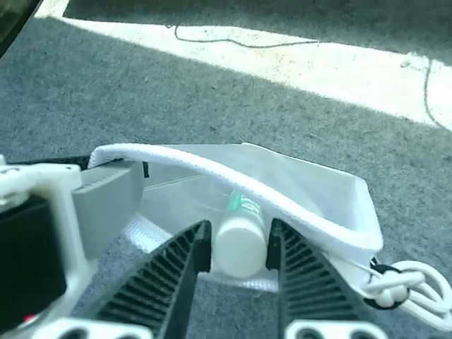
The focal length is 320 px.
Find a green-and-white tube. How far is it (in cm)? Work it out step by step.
Position in the image: (239, 248)
Endpoints: (218, 229), (266, 243)
Size in pixels = sqrt((266 - 218)^2 + (243 - 229)^2) = 50 px
Actual size: about 1.9 cm
Distance = focal length * actual size / size in pixels = 320 * 1.9 / 50 = 12.2 cm
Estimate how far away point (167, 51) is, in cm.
42.9
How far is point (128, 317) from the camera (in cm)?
8.0
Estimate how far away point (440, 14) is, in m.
0.332
